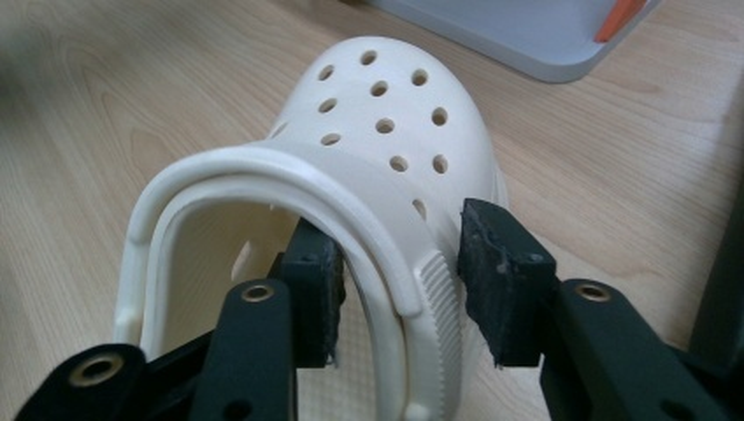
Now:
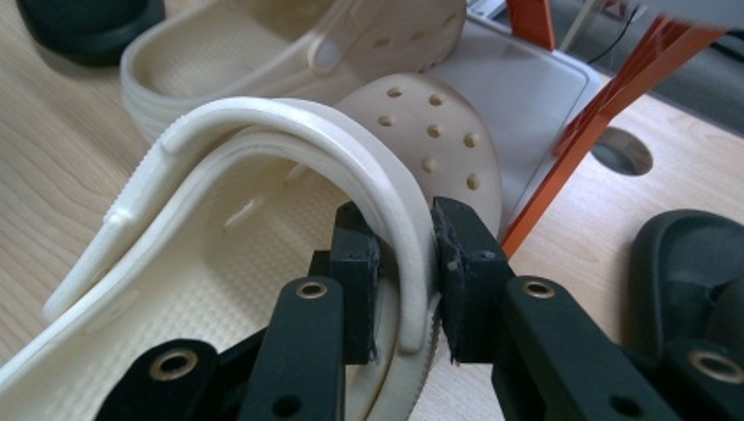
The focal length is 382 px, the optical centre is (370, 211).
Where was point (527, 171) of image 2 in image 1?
out of view
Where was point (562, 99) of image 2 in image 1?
out of view
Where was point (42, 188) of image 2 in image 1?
[236, 24]
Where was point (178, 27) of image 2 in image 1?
out of view
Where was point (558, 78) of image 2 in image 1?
out of view
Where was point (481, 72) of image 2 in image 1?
out of view
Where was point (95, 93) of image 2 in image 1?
out of view
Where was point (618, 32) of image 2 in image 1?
out of view
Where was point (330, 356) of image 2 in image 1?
on the gripper
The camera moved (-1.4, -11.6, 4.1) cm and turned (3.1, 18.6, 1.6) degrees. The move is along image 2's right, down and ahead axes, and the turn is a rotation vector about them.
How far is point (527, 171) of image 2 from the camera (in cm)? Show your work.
In image 1: out of view, so can't triangulate
Depth by eye ≈ 24.8 cm
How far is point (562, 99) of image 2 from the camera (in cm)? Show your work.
In image 1: out of view, so can't triangulate
Depth by eye ≈ 29.4 cm
